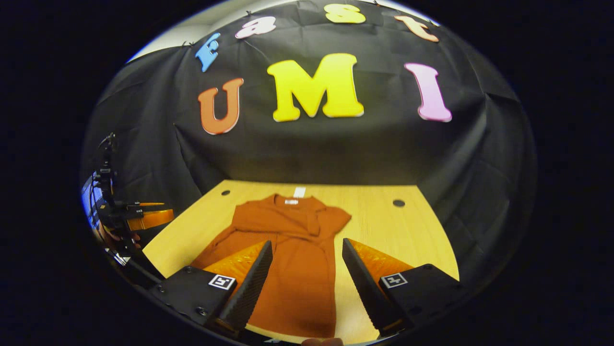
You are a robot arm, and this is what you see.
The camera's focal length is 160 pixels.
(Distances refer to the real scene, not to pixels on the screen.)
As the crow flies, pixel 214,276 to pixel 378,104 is 644 millimeters.
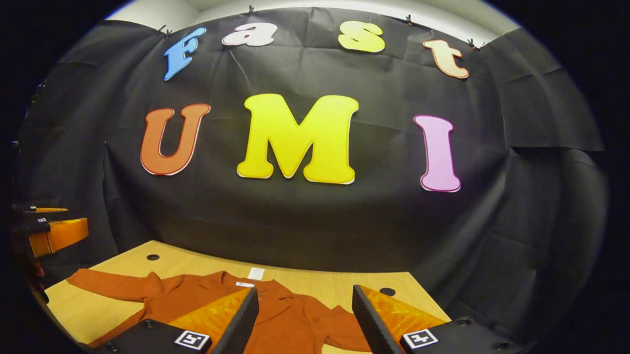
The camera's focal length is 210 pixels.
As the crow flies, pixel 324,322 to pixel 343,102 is 700 millimeters.
